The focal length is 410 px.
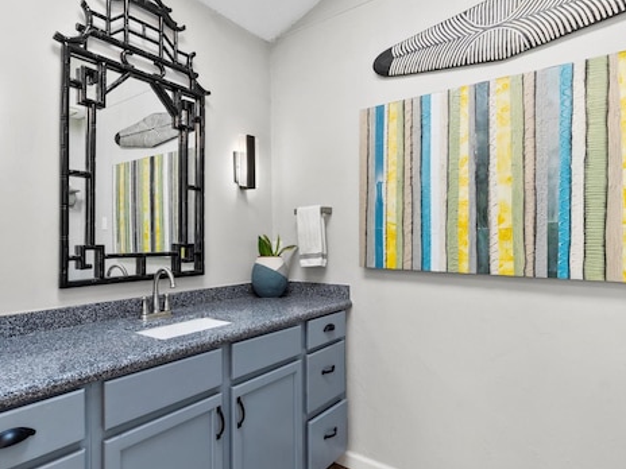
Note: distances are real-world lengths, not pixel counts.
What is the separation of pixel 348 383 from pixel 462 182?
126cm

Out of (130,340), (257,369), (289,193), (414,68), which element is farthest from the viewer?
(289,193)

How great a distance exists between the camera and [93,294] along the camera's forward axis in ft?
5.73

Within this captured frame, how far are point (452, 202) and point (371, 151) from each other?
0.52 m

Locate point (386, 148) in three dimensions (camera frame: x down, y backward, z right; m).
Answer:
(-0.45, -2.18, 0.38)

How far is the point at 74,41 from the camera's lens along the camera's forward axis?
1642 millimetres

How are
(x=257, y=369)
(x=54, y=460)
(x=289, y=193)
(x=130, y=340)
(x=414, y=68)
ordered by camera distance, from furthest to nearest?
(x=289, y=193) → (x=414, y=68) → (x=257, y=369) → (x=130, y=340) → (x=54, y=460)

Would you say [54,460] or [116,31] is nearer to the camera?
[54,460]

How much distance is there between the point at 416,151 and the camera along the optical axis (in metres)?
2.08

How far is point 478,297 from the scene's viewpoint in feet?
6.38

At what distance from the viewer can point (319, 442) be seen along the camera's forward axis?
2072 millimetres

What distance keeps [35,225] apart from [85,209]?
201 mm

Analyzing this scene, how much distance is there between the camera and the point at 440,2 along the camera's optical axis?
2053 mm

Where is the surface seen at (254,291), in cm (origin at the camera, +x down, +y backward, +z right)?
(35, -246, -36)

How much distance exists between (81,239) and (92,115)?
541 mm

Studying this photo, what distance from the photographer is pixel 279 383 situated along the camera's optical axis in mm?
1831

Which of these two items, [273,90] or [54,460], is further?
[273,90]

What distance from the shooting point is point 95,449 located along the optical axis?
1151 millimetres

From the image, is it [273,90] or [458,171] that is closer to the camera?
[458,171]

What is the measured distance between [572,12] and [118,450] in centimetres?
230

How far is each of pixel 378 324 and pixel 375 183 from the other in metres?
0.76

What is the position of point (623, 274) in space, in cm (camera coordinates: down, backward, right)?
(15, -159, 116)

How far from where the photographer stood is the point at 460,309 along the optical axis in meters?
1.99
